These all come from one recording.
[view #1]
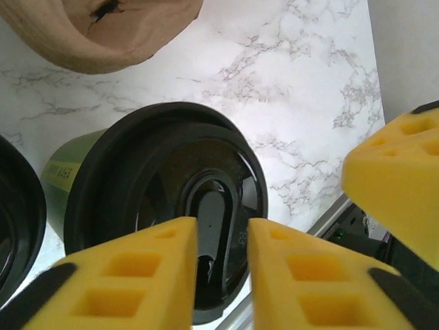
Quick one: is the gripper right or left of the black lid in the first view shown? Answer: right
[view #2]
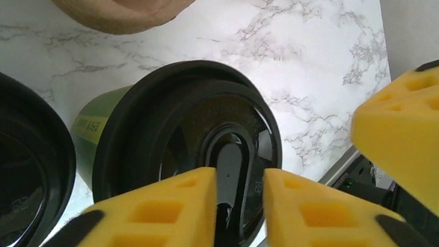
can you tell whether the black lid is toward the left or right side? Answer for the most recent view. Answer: left
